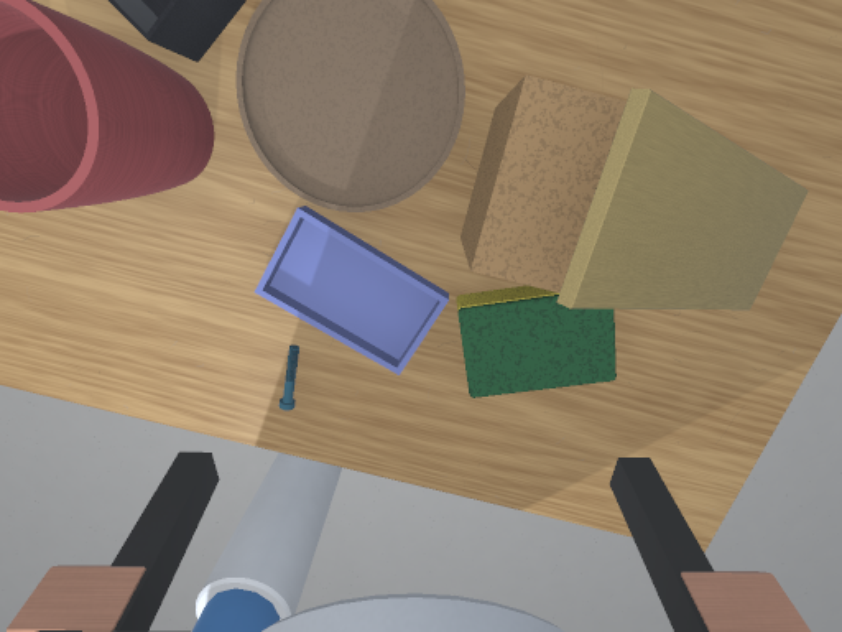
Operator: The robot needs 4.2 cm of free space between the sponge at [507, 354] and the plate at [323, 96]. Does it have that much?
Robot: Yes.
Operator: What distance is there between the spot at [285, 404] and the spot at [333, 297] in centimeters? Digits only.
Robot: 9.5
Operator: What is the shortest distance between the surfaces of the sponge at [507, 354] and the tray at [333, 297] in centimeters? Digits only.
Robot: 0.6
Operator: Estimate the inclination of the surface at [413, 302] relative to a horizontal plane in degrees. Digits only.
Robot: 0
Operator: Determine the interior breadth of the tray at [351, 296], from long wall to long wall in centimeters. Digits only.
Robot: 6.0
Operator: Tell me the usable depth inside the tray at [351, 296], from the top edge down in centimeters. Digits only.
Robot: 1.5
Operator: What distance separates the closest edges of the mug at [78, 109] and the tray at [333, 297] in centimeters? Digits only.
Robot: 6.8
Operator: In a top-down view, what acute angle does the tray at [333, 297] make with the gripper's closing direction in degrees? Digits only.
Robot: 30
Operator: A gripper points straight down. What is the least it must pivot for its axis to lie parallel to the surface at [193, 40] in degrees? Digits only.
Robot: 0
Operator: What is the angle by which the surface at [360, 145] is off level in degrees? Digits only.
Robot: 0
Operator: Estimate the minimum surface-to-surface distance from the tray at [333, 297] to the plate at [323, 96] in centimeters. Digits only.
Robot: 0.6
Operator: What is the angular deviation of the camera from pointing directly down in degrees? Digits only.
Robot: 18
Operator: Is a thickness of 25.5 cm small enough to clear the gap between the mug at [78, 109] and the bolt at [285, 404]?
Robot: No.
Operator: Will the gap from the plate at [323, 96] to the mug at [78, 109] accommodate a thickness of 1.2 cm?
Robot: Yes.
